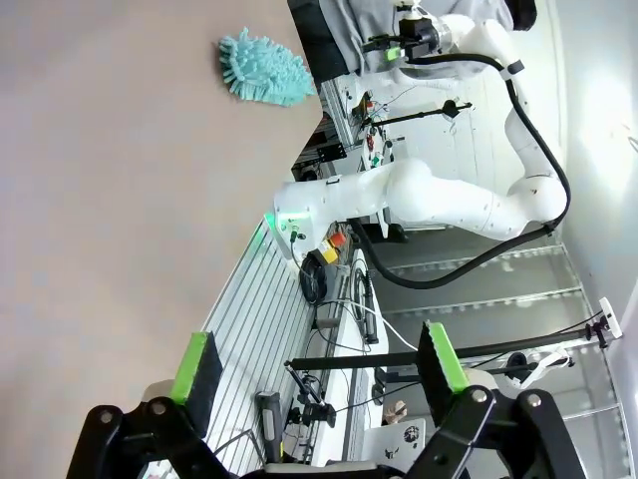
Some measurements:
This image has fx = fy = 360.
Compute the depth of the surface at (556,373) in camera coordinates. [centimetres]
255.1 cm
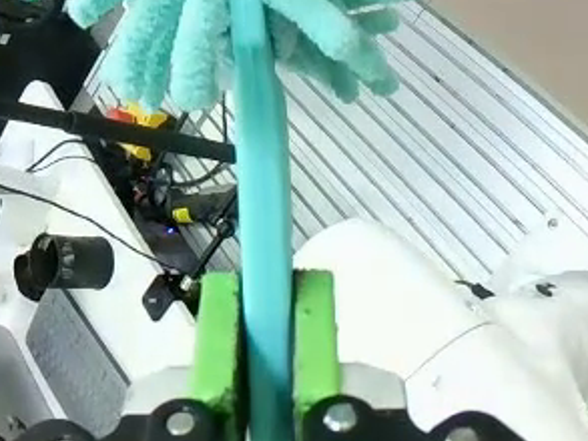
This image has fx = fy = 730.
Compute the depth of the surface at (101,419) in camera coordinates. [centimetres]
102.9 cm
